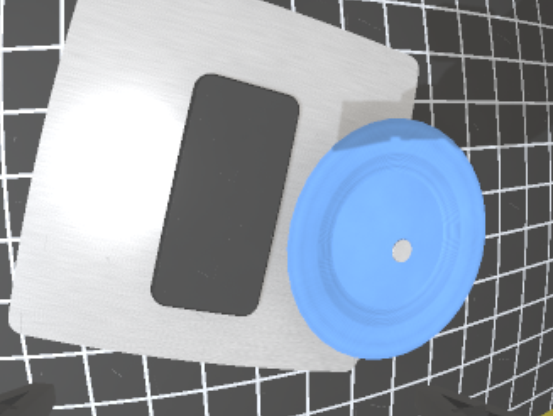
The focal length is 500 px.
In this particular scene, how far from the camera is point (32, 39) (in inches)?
11.19

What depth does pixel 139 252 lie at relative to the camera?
1.071 feet

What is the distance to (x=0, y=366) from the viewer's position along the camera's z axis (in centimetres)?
29.8

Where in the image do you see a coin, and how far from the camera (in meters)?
[401, 251], 0.399 meters

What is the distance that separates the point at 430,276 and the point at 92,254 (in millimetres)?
275

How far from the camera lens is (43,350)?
308mm

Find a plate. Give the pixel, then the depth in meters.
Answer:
(364, 227), 0.385 meters

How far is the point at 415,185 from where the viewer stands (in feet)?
1.31

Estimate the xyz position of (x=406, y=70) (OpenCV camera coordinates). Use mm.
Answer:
(108, -111, 392)

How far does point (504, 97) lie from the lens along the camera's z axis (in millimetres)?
439

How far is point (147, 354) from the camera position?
336mm

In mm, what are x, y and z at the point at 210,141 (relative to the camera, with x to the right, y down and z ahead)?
(-44, -44, 328)

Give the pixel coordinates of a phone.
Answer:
[225, 197]

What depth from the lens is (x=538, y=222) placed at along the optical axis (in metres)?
0.47
